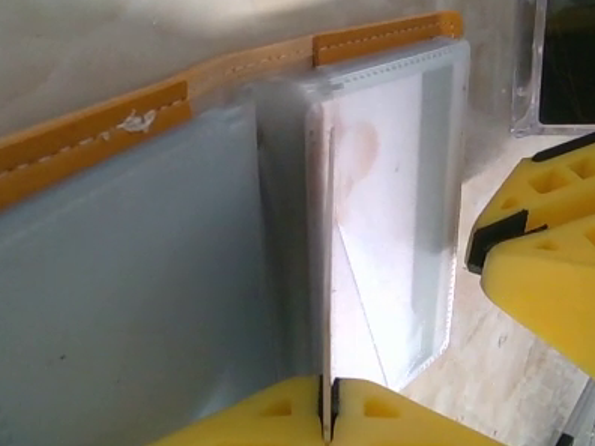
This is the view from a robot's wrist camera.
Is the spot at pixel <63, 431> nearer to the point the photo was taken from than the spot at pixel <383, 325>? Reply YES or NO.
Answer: YES
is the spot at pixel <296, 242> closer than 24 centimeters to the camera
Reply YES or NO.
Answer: YES
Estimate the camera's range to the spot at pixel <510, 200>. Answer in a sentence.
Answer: The spot at pixel <510, 200> sits about 16.6 centimeters away.
